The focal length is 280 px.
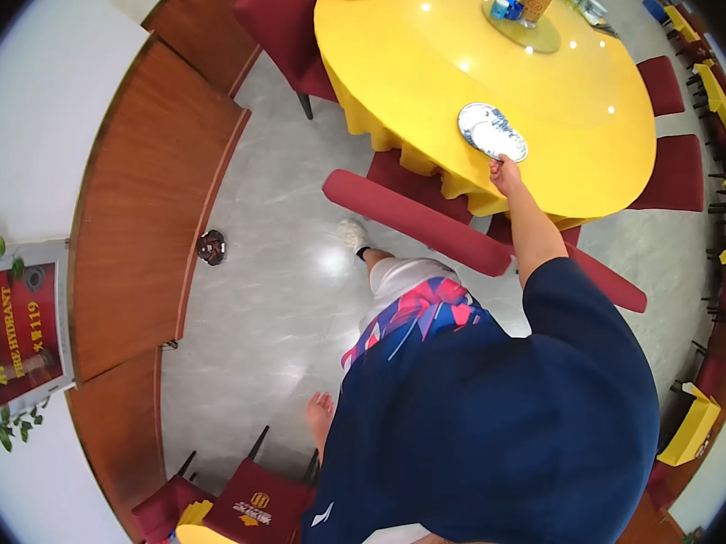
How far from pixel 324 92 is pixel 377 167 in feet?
1.53

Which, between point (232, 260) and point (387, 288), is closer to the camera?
point (387, 288)

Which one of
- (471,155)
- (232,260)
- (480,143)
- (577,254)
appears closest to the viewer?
(577,254)

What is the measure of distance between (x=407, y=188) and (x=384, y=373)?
2.478 feet

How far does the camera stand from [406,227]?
515 millimetres

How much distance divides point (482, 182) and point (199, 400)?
212.0 centimetres

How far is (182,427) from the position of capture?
1.63 metres

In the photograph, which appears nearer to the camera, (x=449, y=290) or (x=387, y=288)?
(x=449, y=290)

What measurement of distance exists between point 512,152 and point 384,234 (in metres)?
0.79

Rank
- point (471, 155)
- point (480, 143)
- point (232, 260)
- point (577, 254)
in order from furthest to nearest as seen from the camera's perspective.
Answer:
point (232, 260), point (471, 155), point (480, 143), point (577, 254)

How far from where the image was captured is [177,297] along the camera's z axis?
1.45 metres

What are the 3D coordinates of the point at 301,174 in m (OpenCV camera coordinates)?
(-0.346, -0.556, 1.488)

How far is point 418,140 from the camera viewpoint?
0.69m

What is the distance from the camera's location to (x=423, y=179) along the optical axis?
95.2 cm

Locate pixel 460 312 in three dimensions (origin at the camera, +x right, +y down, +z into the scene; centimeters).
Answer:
(15.5, 6.3, 42.1)

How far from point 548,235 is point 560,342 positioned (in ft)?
0.89

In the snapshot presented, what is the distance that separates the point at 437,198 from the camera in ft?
3.15

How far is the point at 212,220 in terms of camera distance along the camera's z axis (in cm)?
148.1

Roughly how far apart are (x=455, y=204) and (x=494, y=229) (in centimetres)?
20.3

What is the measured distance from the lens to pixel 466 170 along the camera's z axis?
67.8 cm

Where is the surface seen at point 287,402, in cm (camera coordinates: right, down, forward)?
(-48.1, 83.0, 158.6)

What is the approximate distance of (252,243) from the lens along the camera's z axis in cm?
149.7
